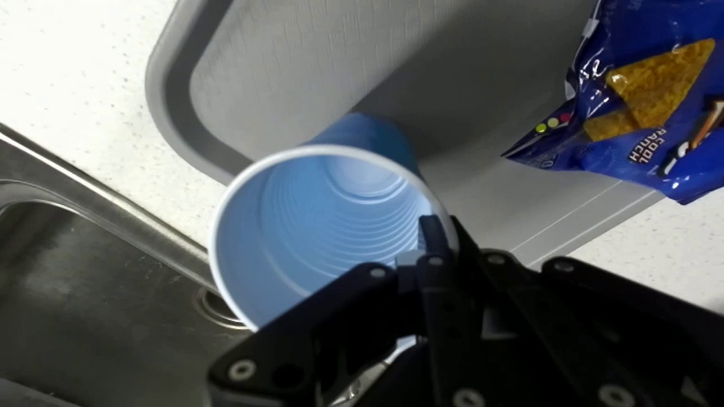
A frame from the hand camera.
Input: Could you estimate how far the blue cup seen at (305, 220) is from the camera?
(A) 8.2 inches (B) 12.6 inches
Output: A
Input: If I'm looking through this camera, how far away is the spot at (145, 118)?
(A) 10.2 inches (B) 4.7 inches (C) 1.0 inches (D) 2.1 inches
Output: A
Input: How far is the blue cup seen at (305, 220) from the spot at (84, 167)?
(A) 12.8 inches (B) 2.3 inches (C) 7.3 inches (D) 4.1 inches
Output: C
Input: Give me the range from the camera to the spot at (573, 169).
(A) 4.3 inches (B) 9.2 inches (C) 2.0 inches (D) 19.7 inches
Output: B
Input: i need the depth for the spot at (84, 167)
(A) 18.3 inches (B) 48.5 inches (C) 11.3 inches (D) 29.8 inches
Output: C
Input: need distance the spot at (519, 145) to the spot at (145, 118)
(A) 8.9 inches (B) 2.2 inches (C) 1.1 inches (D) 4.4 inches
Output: A
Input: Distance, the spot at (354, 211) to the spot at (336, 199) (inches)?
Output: 0.5 inches
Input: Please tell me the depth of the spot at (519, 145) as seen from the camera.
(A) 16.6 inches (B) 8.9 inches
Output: B
